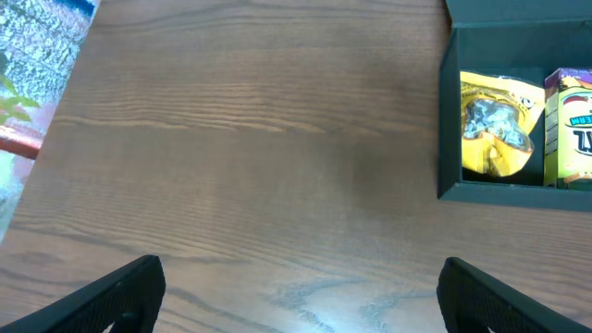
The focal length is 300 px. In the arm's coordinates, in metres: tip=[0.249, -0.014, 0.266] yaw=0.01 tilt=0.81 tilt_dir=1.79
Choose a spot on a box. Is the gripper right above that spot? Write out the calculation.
Box: at (519, 38)
Where the gripper would land: (346, 271)
Offset right in the picture: about 0.203 m
Offset up in the picture: about 0.246 m
Picture right, in the arm's axes = (cos(yaw), sin(yaw)) = (cos(0.01), sin(0.01)) = (1.000, 0.010)
Picture up, in the arm's axes = (-sin(yaw), cos(yaw)) = (-0.010, 1.000)
Move = offset right * picture right + offset up * picture up = 0.203 * (1.000, 0.010) + 0.246 * (-0.010, 1.000) = (0.201, 0.248) m
Goal = tip + move = (0.249, -0.014) + (0.201, 0.248) = (0.450, 0.234) m
Distance to move = sqrt(0.201^2 + 0.248^2) = 0.319 m
Lined up (within 0.02 m)? 0.319 >= 0.02, so no
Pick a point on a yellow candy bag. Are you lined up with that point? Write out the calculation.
Yellow candy bag: at (502, 102)
Where the gripper would land: (346, 271)
Offset right in the picture: about 0.178 m
Offset up in the picture: about 0.175 m
Picture right, in the arm's axes = (cos(yaw), sin(yaw)) = (cos(0.01), sin(0.01)) = (1.000, 0.010)
Picture up, in the arm's axes = (-sin(yaw), cos(yaw)) = (-0.010, 1.000)
Move = offset right * picture right + offset up * picture up = 0.178 * (1.000, 0.010) + 0.175 * (-0.010, 1.000) = (0.176, 0.177) m
Goal = tip + move = (0.249, -0.014) + (0.176, 0.177) = (0.425, 0.163) m
Distance to move = sqrt(0.176^2 + 0.177^2) = 0.250 m
Lined up (within 0.02 m)? 0.250 >= 0.02, so no
